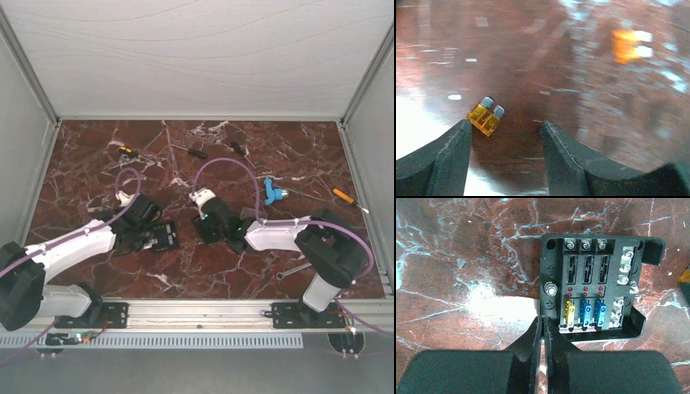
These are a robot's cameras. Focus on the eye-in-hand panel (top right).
side offset the loose amber fuse at (485, 117) (centimetres; count right as positive):
-0.8
the loose amber fuse at (485, 117) depth (centimetres):
15.0
